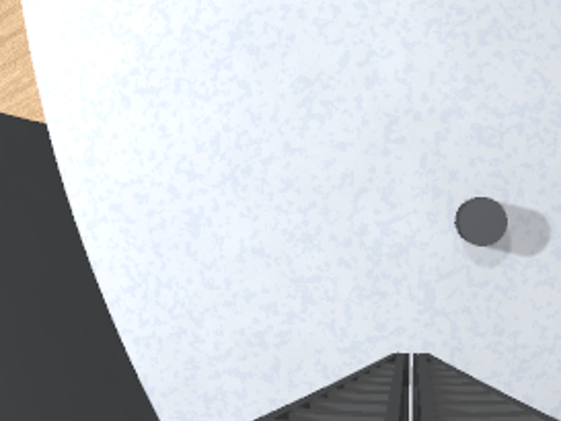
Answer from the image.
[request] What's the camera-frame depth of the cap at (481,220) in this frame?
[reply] Close to 27.7 cm.
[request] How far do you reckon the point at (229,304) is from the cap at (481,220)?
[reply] They're about 15.7 cm apart.
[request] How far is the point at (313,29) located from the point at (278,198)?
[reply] About 10.3 cm, straight-line.
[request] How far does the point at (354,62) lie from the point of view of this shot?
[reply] Close to 30.7 cm.
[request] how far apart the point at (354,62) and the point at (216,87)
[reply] The distance is about 8.5 cm.
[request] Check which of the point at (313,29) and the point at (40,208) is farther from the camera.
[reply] I'd go with the point at (40,208).
